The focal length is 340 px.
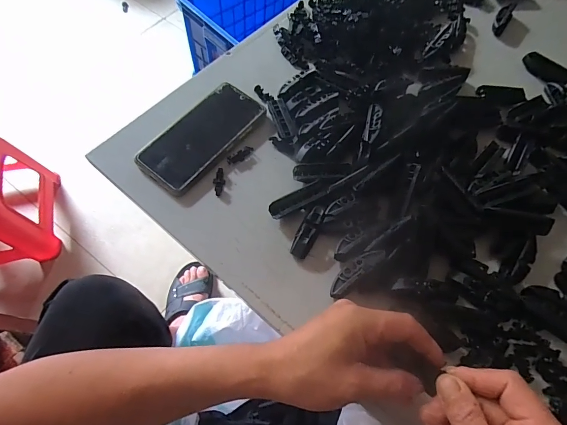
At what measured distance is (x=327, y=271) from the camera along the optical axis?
0.375 metres

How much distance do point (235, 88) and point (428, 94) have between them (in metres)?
0.264

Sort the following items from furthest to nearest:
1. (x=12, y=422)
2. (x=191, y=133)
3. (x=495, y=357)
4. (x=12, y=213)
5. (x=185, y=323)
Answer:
(x=12, y=213) → (x=185, y=323) → (x=191, y=133) → (x=495, y=357) → (x=12, y=422)

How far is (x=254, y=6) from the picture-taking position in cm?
112.7

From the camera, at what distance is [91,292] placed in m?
0.373

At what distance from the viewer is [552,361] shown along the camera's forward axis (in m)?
0.344

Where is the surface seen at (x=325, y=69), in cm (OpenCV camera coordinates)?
(5.9, -20.1, 48.0)

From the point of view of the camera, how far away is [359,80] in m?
0.465

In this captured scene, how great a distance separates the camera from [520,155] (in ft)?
1.435

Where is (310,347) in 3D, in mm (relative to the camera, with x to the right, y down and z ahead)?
(21, 105, 265)

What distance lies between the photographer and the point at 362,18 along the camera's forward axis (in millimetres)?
504

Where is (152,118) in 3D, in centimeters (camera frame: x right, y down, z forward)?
(-16.7, -12.0, 43.5)

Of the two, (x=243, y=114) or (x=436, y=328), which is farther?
(x=243, y=114)

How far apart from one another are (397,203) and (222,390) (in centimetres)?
26.4

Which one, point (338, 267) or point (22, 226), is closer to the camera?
point (338, 267)

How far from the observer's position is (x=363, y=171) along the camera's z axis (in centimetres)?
40.4

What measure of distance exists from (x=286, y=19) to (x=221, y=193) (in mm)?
312

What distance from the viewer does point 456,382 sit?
0.251 m

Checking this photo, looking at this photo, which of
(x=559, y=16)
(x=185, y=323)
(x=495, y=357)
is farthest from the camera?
(x=559, y=16)

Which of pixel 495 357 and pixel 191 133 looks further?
pixel 191 133

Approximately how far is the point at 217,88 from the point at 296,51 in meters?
0.136

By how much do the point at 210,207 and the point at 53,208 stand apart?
2.375 ft

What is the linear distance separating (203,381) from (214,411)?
17.25 inches
